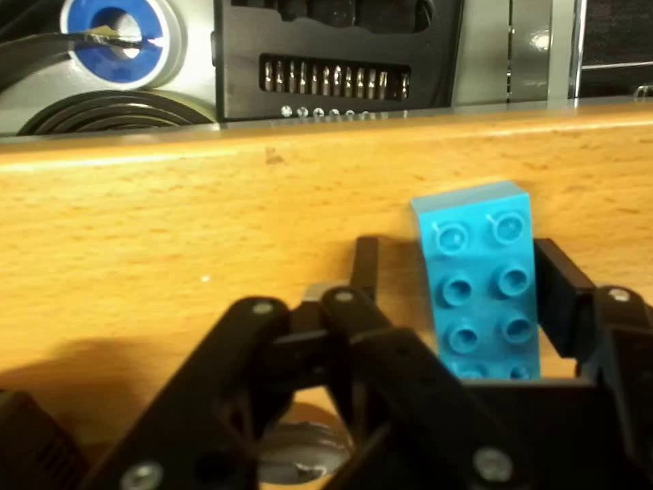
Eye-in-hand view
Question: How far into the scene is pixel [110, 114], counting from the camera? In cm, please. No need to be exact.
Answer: 30 centimeters from the camera.

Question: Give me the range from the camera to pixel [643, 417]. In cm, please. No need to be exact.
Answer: The camera is 7 centimeters from pixel [643, 417].

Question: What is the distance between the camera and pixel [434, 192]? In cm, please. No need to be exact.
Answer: Approximately 16 centimeters.

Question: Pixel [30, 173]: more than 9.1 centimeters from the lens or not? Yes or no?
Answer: yes

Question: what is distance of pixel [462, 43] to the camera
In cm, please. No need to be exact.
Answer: The camera is 29 centimeters from pixel [462, 43].

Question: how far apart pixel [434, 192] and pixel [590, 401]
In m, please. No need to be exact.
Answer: Estimated: 0.09 meters.

